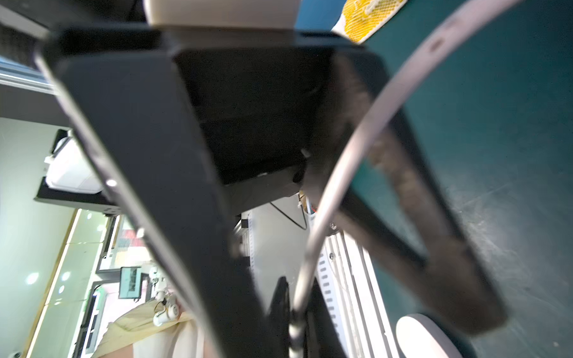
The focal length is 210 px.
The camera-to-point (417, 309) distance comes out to 23.6 cm.
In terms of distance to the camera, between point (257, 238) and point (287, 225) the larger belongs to point (257, 238).
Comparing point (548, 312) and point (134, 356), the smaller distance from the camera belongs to point (548, 312).
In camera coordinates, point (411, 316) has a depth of 22.7 cm.
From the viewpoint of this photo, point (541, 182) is 15.9 cm away.
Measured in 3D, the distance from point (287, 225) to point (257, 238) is 21.1 cm.
